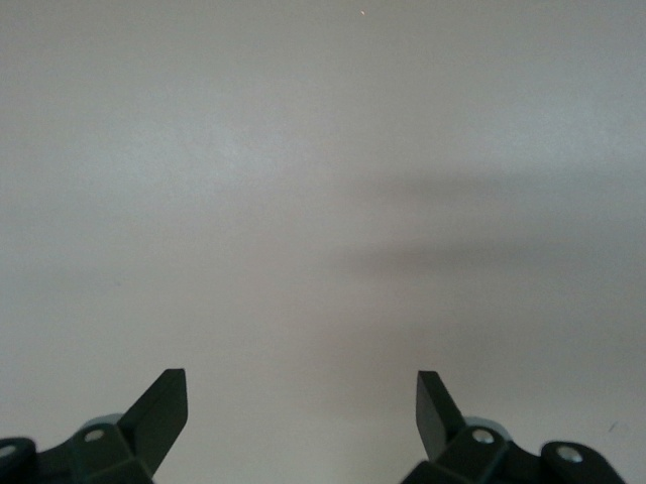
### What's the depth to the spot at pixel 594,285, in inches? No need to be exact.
Estimated at 21 in.

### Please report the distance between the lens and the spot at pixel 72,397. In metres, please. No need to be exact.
Close to 0.59 m.

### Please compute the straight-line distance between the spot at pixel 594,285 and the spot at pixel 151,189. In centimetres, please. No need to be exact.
Roughly 61 cm in a straight line.

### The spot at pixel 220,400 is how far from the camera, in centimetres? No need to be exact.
The spot at pixel 220,400 sits about 58 cm away.

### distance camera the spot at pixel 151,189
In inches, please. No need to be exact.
21 in from the camera.

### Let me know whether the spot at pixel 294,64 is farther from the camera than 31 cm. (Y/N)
Y

